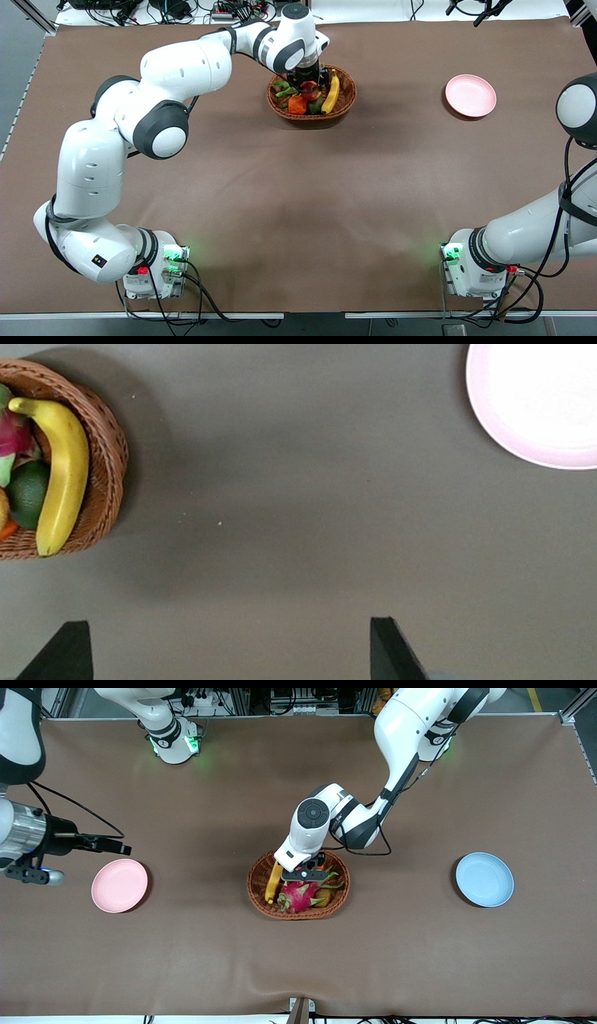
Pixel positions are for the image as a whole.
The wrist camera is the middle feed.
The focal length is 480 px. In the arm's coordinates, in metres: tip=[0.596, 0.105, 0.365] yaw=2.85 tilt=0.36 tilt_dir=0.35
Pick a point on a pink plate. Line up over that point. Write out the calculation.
Pink plate: pixel (570, 355)
Spot straight below the gripper: (348, 400)
Error right in the image ≈ 0.196 m
Error up in the image ≈ 0.052 m
Image right, in the arm's axes = (cos(yaw), sin(yaw)) = (cos(2.85), sin(2.85)) = (-0.958, 0.287)
Image up, in the arm's axes = (-sin(yaw), cos(yaw)) = (-0.287, -0.958)
Move = error right × image right + error up × image up = 0.196 × (-0.958, 0.287) + 0.052 × (-0.287, -0.958) = (-0.203, 0.006) m
Goal = tip + move = (0.596, 0.105) + (-0.203, 0.006) = (0.393, 0.111) m
Distance to move = √((-0.203)² + 0.006²) = 0.203 m
Lined up already (within 0.02 m)? 0.203 ≥ 0.02, so no
